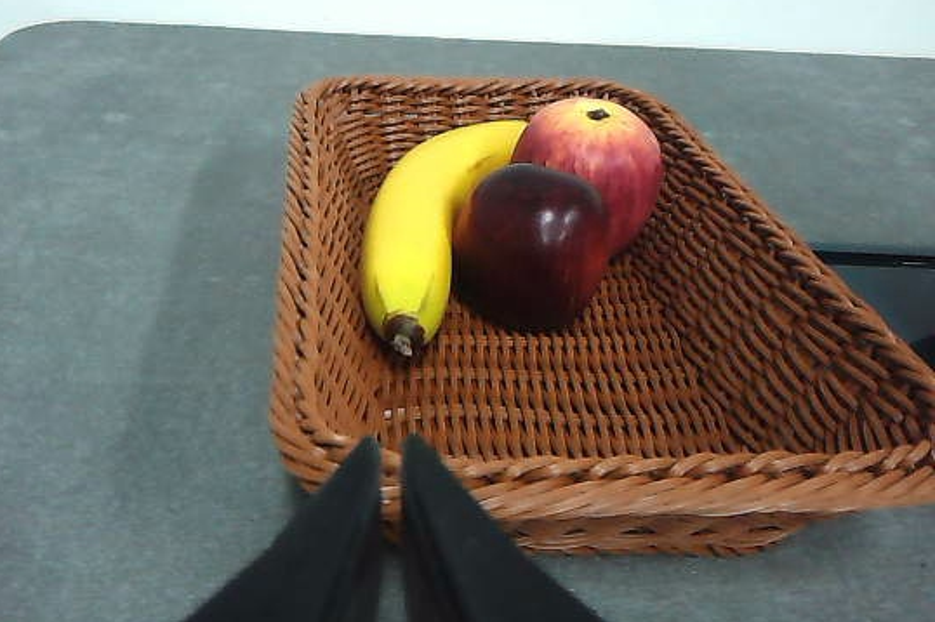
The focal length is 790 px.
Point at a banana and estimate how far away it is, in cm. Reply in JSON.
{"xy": [426, 186], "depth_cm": 35.0}
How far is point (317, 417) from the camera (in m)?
0.203
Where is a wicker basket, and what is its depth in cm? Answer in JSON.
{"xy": [729, 400], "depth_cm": 29.3}
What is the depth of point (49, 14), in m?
0.691
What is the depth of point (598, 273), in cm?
31.4
